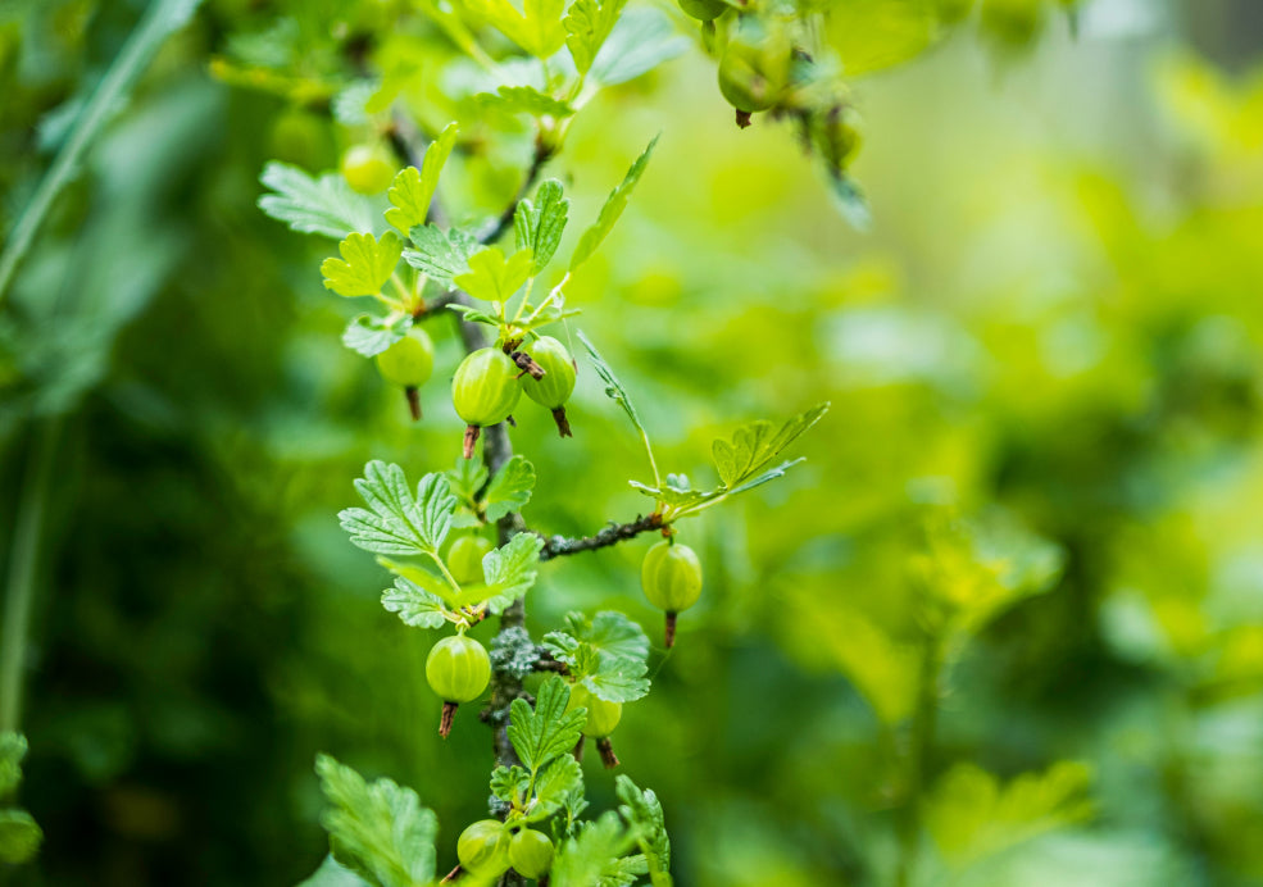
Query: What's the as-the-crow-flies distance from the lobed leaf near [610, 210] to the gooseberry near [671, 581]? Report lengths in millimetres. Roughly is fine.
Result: 69
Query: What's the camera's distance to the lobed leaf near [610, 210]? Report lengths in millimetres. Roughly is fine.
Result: 219
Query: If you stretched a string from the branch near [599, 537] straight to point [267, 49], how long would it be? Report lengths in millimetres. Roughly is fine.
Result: 156
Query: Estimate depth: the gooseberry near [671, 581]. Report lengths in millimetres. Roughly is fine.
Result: 233
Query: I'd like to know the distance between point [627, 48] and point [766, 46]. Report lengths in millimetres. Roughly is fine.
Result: 36
